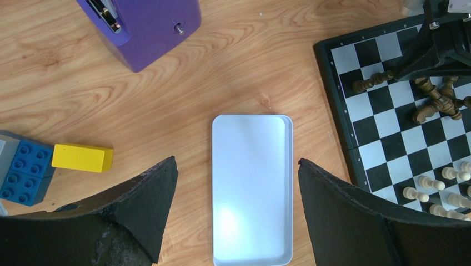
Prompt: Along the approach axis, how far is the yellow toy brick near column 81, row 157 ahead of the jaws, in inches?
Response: about 2.3 in

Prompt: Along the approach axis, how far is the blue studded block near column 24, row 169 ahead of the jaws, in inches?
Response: about 1.9 in

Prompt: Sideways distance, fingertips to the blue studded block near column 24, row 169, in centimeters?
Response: left 22.7 cm

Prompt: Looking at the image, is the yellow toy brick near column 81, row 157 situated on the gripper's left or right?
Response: left

